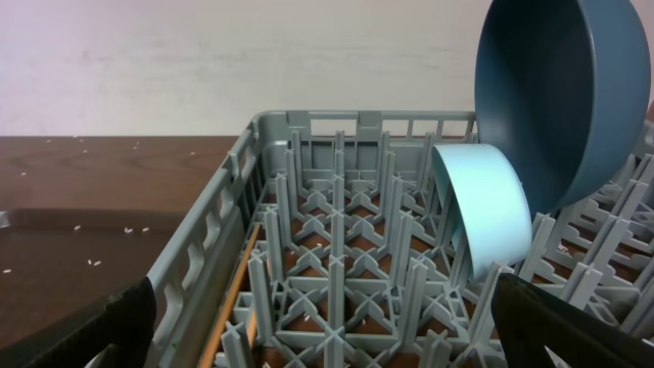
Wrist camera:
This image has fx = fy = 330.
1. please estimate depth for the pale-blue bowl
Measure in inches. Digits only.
8.9
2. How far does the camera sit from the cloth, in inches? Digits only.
not in the image
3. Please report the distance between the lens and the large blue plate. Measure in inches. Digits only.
11.3
